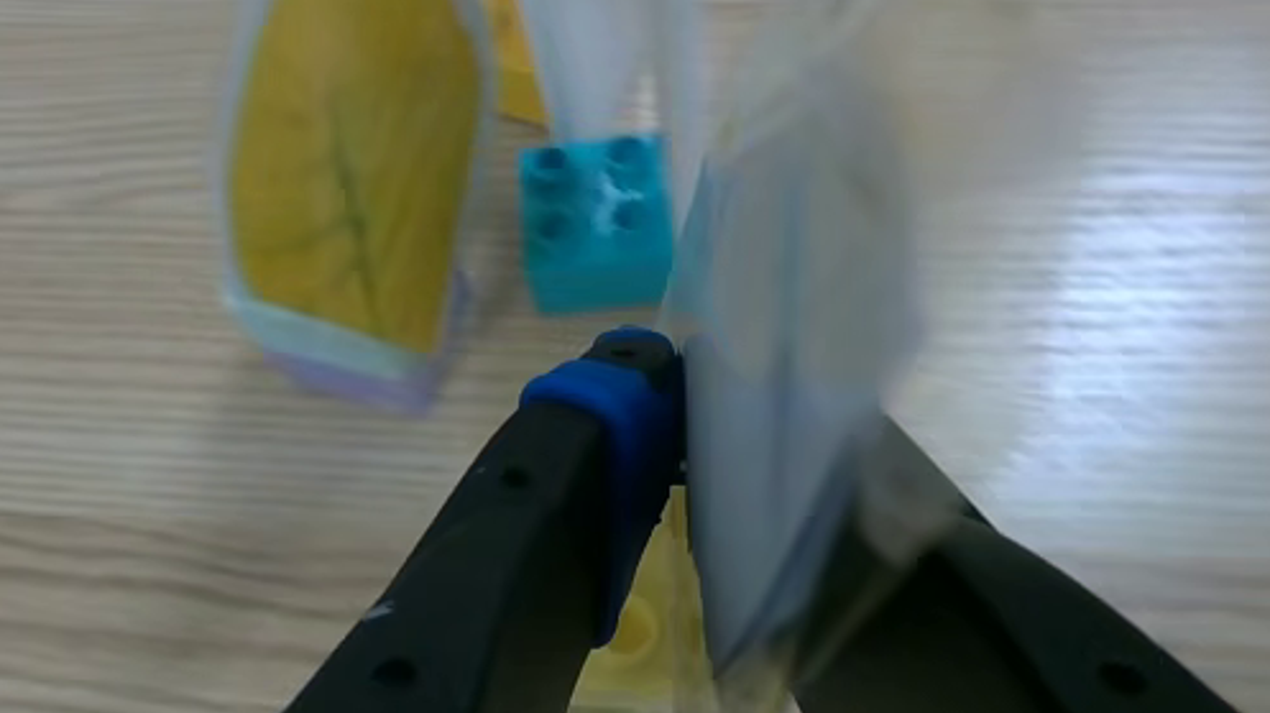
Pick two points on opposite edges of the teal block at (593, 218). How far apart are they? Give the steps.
Actual size ≈ 3.6 cm
Opposite edges: (587, 141), (602, 309)
Size in pixels = √((602 − 587)² + (309 − 141)²) = 169 px
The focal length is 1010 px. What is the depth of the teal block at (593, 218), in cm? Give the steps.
Distance = focal length × actual size ÷ size in pixels = 1010 × 3.6 ÷ 169 = 21.5 cm
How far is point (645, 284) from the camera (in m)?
0.214
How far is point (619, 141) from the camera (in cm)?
21.6
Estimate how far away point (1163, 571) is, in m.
0.187
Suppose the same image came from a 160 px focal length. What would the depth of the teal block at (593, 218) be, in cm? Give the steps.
Distance = focal length × actual size ÷ size in pixels = 160 × 3.6 ÷ 169 = 3.4 cm
